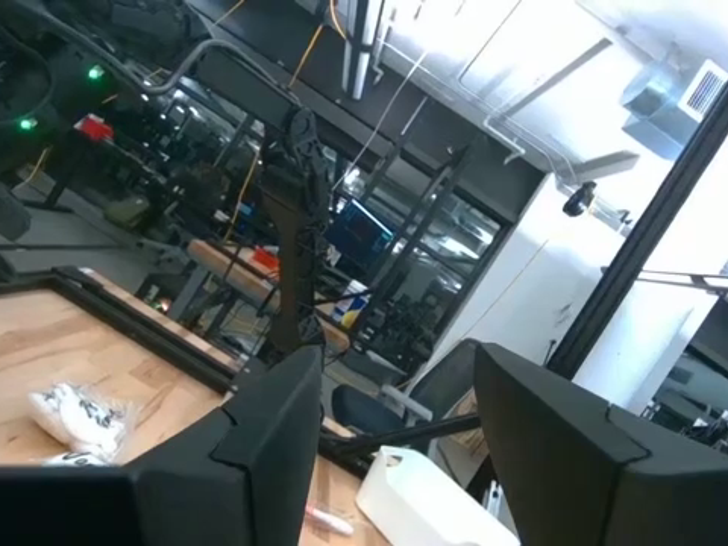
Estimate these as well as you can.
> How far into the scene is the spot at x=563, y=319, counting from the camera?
I'd say 456.7 cm.
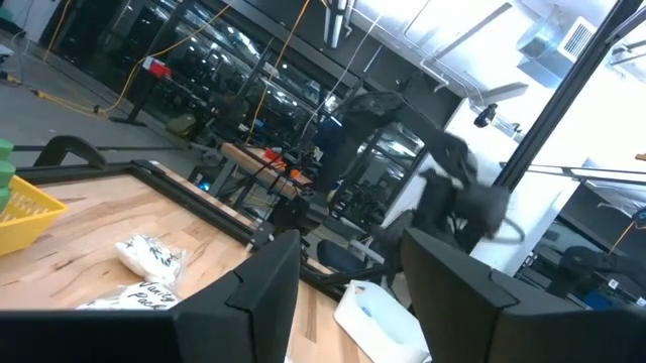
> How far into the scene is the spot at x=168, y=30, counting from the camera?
I'd say 408.1 cm.
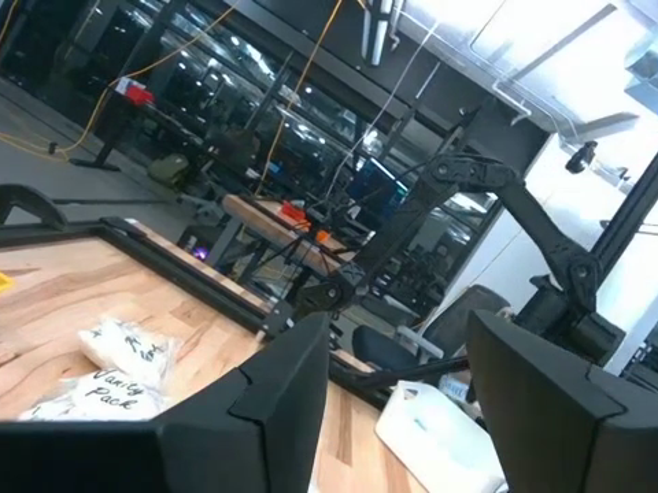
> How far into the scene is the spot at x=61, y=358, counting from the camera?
I'd say 43.2 cm.
